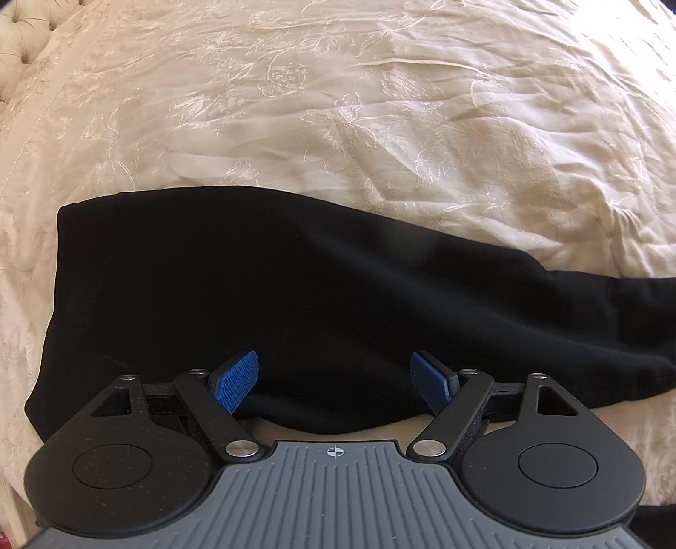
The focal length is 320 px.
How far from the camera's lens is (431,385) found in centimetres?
11.1

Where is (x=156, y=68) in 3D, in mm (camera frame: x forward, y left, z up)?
(334, 263, 304)

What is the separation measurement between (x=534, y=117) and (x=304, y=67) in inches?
8.89

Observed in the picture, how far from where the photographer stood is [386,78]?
24.8 cm

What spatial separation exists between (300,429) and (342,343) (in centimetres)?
6.3

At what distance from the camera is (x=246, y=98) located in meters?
0.272

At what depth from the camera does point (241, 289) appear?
0.694 feet

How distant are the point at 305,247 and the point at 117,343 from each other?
0.597 feet

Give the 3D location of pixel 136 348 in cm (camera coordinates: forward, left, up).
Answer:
(21.4, 16.3, -5.8)

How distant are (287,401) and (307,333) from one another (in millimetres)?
46

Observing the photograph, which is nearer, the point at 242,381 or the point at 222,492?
the point at 222,492

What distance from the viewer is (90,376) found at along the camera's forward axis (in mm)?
217

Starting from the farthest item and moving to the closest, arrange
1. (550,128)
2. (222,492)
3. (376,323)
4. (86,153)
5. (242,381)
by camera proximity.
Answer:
1. (86,153)
2. (550,128)
3. (376,323)
4. (242,381)
5. (222,492)

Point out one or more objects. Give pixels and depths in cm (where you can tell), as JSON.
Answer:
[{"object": "black pants", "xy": [274, 304], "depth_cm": 20.6}, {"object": "tufted headboard", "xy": [18, 37]}]

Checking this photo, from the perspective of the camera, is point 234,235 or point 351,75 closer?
point 234,235

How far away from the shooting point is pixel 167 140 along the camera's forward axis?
274mm

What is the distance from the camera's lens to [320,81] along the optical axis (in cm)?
25.8

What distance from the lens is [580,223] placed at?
190 millimetres
